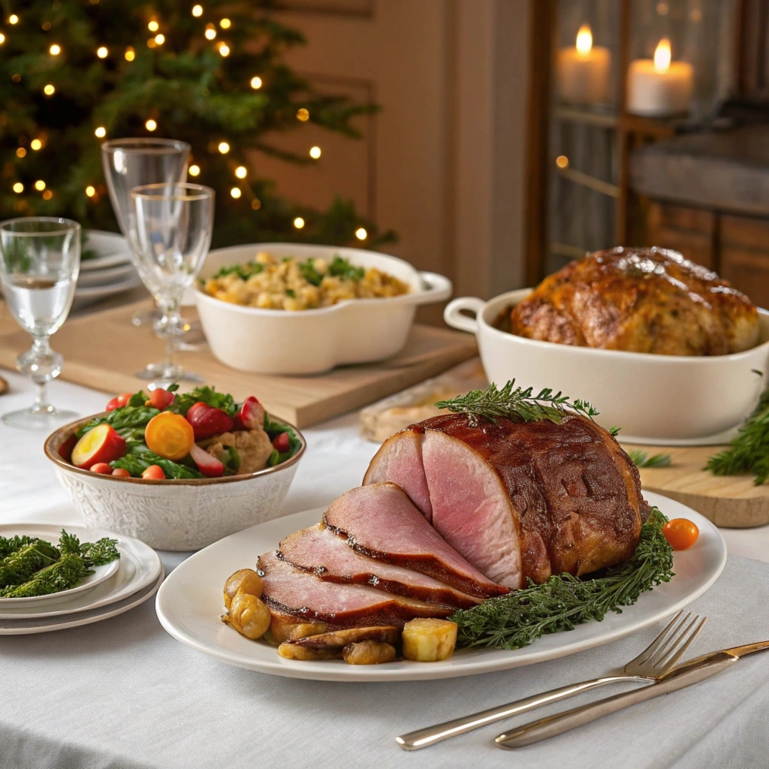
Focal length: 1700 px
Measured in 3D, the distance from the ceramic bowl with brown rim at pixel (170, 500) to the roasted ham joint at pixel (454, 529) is 0.23 m.
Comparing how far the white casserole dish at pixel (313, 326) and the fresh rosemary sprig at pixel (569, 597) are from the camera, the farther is the white casserole dish.
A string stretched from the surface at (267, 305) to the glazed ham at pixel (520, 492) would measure 0.65 m.
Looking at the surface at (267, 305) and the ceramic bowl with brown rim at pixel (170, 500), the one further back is the surface at (267, 305).
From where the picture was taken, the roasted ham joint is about 1.22 m away.
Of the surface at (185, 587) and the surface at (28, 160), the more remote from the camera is the surface at (28, 160).
